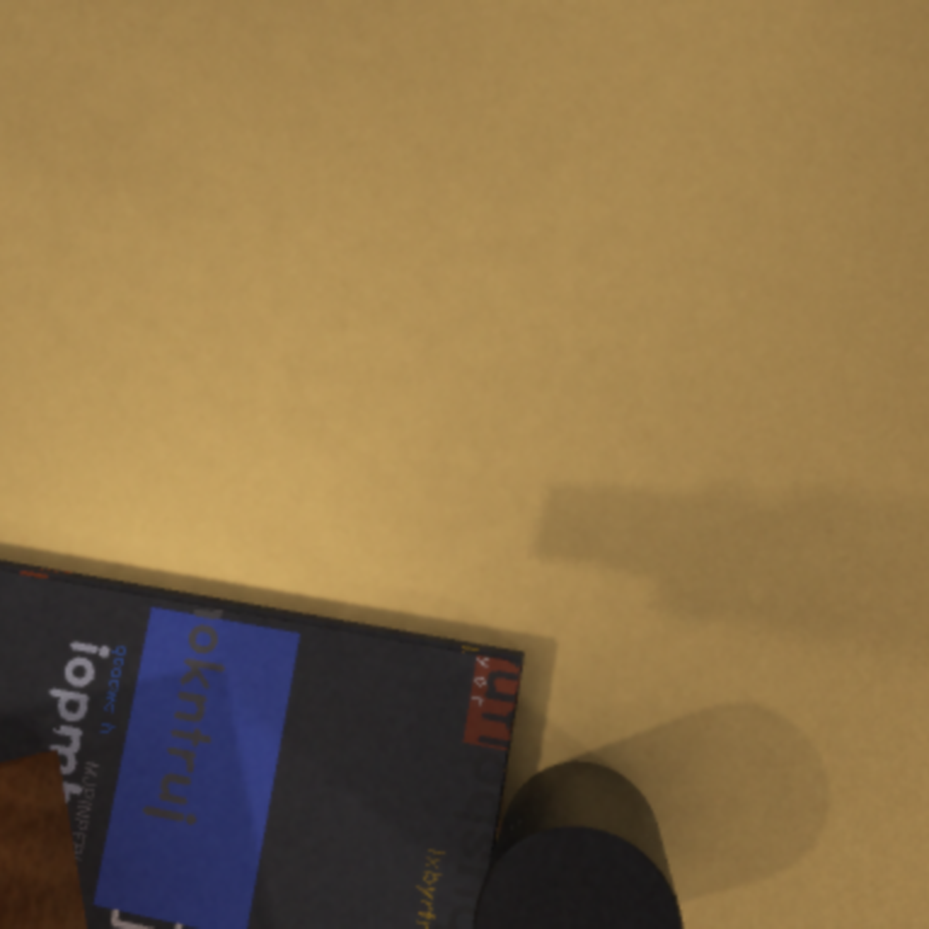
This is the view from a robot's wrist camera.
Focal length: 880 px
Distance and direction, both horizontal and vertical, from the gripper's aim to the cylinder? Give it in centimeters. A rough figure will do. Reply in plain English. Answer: Translate 1 cm to the right and 3 cm down.
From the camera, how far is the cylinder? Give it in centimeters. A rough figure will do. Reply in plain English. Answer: The camera is 12 cm from the cylinder.
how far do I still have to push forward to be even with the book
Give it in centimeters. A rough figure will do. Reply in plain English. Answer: 7 cm forward.
